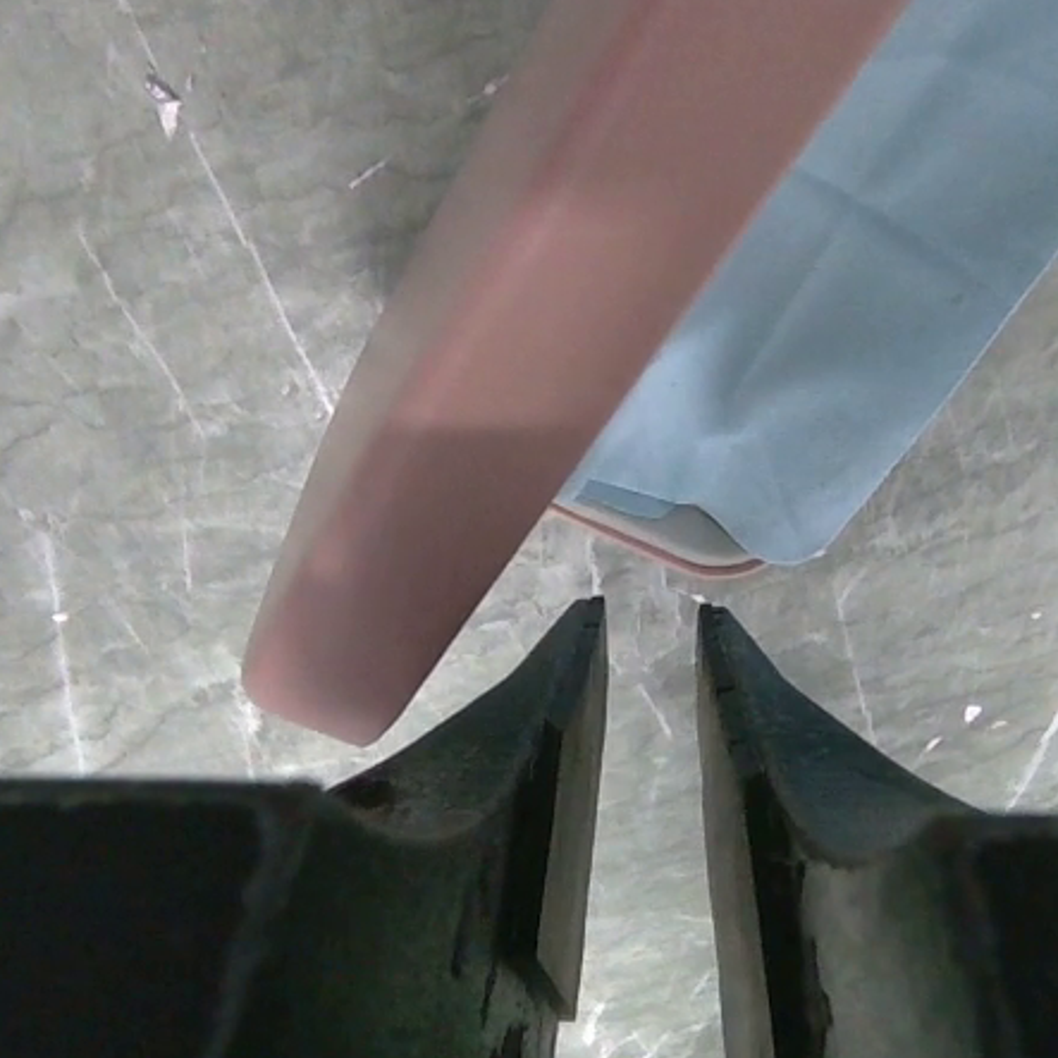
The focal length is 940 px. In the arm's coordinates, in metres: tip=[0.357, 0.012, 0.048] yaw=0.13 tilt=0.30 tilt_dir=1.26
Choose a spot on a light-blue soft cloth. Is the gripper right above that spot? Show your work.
Light-blue soft cloth: pixel (973, 144)
Where the gripper would land: (648, 520)
Offset right in the image: about 0.056 m
Offset up in the image: about 0.062 m
Image right, in the arm's axes = (cos(yaw), sin(yaw)) = (cos(0.13), sin(0.13)) = (0.992, 0.130)
Image up, in the arm's axes = (-sin(yaw), cos(yaw)) = (-0.130, 0.992)
Move = offset right * image right + offset up * image up = 0.056 * (0.992, 0.130) + 0.062 * (-0.130, 0.992) = (0.047, 0.069) m
Goal = tip + move = (0.357, 0.012) + (0.047, 0.069) = (0.404, 0.081) m
Length of the move = sqrt(0.047^2 + 0.069^2) = 0.083 m
Lined up (within 0.02 m)? 0.083 >= 0.02, so no
